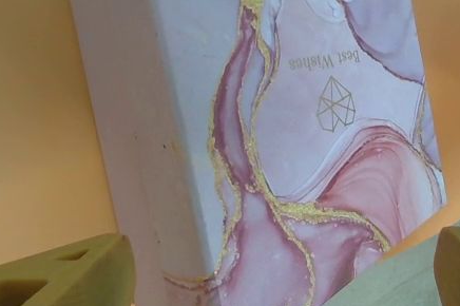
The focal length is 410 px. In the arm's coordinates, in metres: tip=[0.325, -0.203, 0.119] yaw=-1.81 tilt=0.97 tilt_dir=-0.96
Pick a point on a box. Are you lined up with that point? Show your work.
Box: pixel (292, 90)
Spot straight below the gripper: (195, 233)
Gap right in the picture: about 0.036 m
Gap up in the picture: about 0.048 m
Picture right, in the arm's axes = (cos(yaw), sin(yaw)) = (cos(-1.81), sin(-1.81)) = (-0.237, -0.972)
Picture up, in the arm's axes = (-sin(yaw), cos(yaw)) = (0.972, -0.237)
Move = gap right * picture right + gap up * picture up = 0.036 * (-0.237, -0.972) + 0.048 * (0.972, -0.237) = (0.038, -0.046) m
New position = tip + move = (0.325, -0.203) + (0.038, -0.046) = (0.363, -0.249) m
Length of the move = sqrt(0.038^2 + (-0.046)^2) = 0.060 m
Lined up (within 0.02 m)? 0.060 >= 0.02, so no
